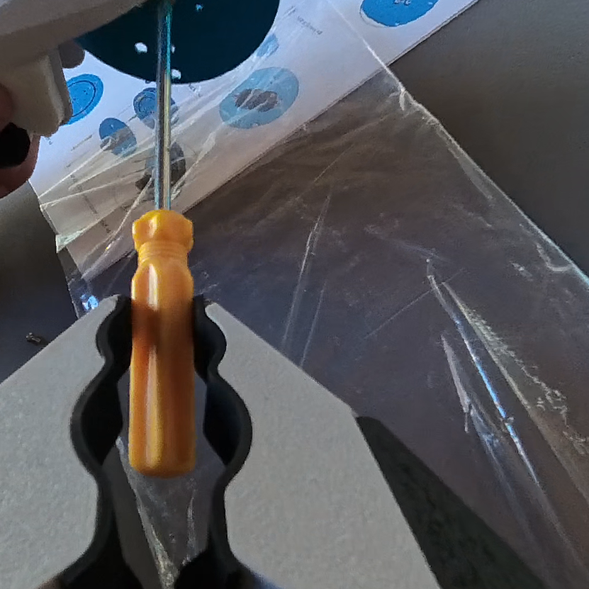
estimated depth of the spot at (323, 144)	275 mm.
the spot at (287, 65) observed depth	309 mm.
depth reading for the spot at (1, 359)	250 mm.
